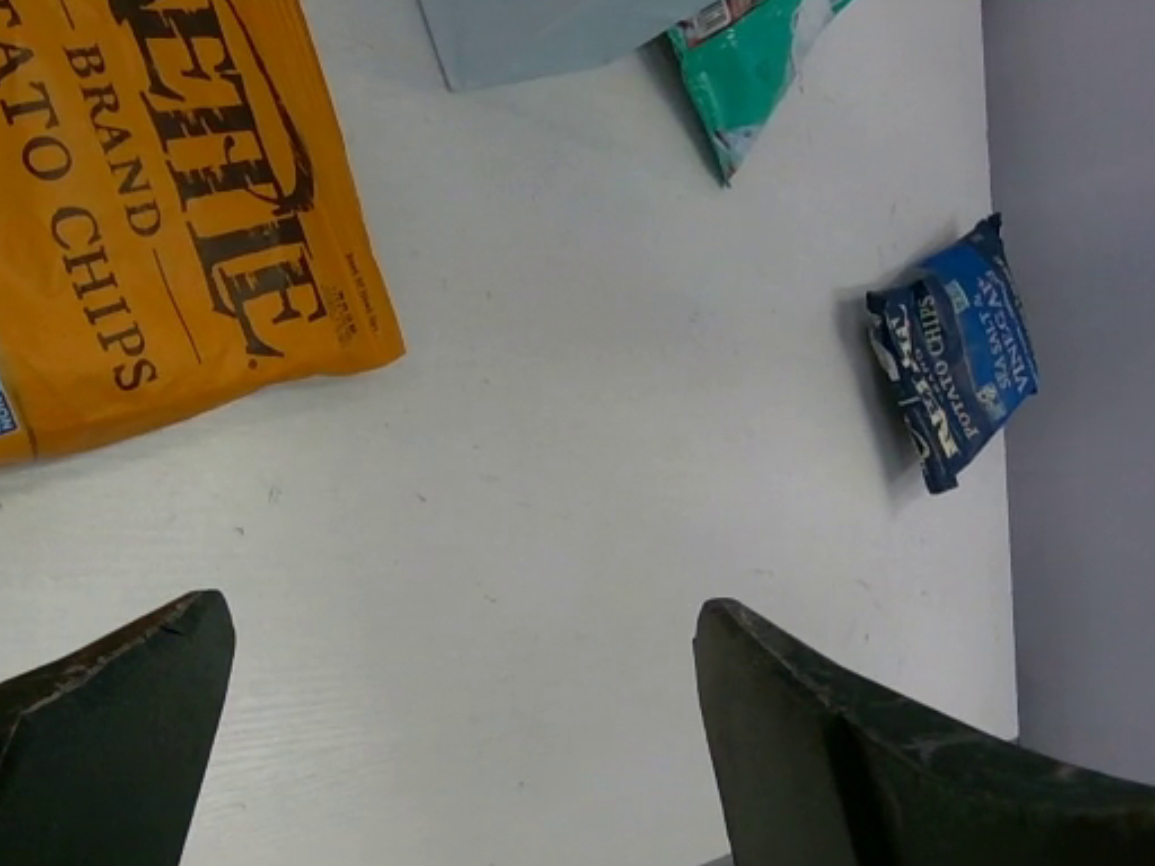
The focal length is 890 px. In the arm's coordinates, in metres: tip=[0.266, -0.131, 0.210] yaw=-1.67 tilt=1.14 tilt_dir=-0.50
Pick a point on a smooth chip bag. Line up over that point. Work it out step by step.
Smooth chip bag: at (59, 217)
Spot straight below the gripper: (111, 613)
Offset right in the picture ~ -0.034 m
Offset up in the picture ~ 0.113 m
Picture right, in the arm's axes = (cos(yaw), sin(yaw)) = (cos(-1.67), sin(-1.67)) = (-0.099, -0.995)
Picture up, in the arm's axes = (-sin(yaw), cos(yaw)) = (0.995, -0.099)
Move = offset right * picture right + offset up * picture up = -0.034 * (-0.099, -0.995) + 0.113 * (0.995, -0.099) = (0.116, 0.023) m
Goal = tip + move = (0.266, -0.131) + (0.116, 0.023) = (0.382, -0.108) m
Distance to move = sqrt(0.116**2 + 0.023**2) = 0.118 m
Lined up before the move (within 0.02 m)? 0.118 >= 0.02, so no
